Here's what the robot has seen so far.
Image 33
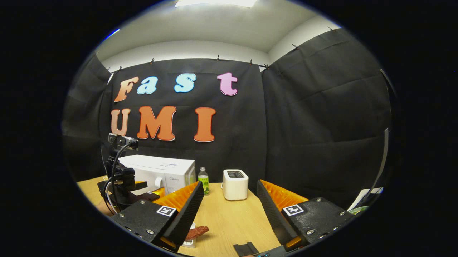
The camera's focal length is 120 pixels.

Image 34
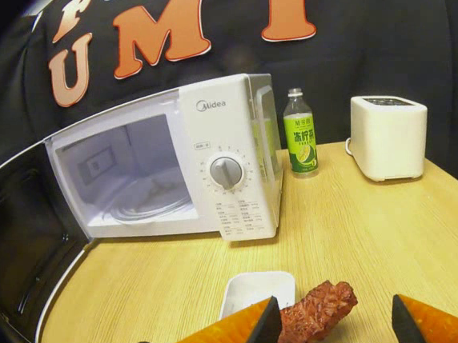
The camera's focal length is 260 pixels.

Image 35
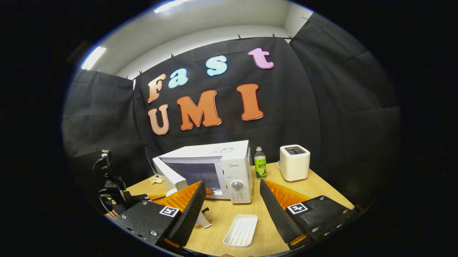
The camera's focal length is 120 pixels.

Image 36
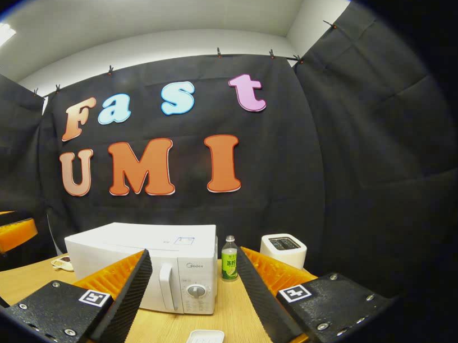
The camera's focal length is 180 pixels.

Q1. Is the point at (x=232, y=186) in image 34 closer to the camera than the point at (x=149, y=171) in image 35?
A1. yes

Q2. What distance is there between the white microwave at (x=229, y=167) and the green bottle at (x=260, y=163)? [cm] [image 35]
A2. 26.2cm

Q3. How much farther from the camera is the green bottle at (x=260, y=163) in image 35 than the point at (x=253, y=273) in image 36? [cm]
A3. 44.2cm

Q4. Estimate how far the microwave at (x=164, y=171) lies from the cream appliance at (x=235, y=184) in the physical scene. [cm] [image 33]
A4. 33.5cm

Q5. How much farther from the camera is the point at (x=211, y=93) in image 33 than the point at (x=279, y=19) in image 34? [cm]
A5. 32.0cm

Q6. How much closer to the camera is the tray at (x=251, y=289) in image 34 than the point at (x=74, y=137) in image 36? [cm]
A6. 50.2cm

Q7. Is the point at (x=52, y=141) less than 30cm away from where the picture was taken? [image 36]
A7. no

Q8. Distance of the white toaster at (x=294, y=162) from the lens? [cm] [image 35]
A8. 42.9cm

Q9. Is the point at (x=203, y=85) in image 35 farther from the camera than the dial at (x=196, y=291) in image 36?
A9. yes

